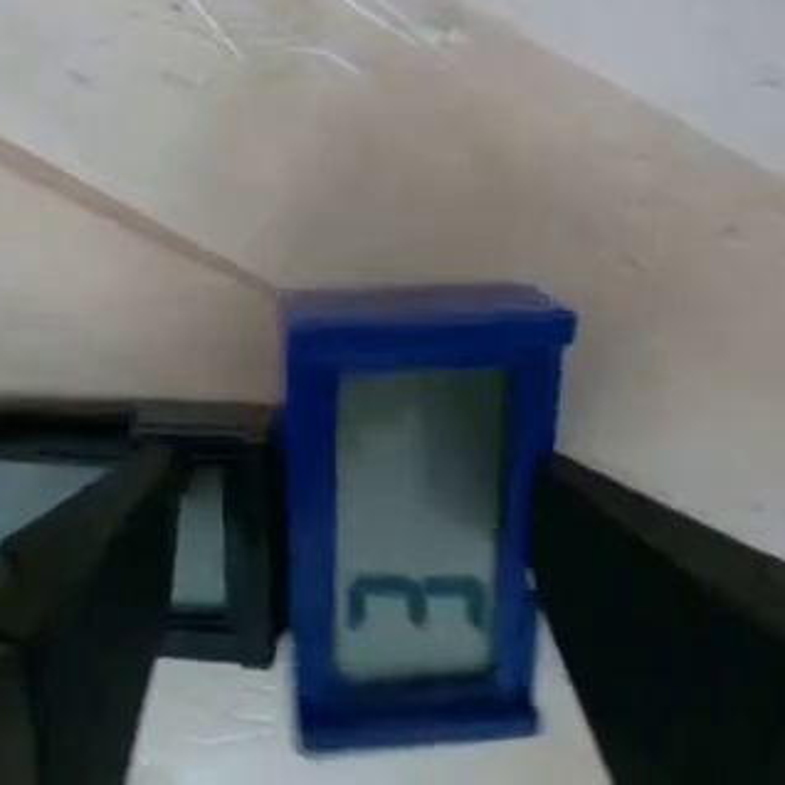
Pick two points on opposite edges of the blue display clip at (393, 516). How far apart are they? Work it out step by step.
Actual size ≈ 2.9 cm
Opposite edges: (290, 518), (529, 515)
Size in the image = √((529 - 290)² + (518 - 515)²) = 239 px
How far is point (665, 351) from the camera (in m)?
0.102
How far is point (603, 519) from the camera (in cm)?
8.4
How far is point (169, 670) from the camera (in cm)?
12.7
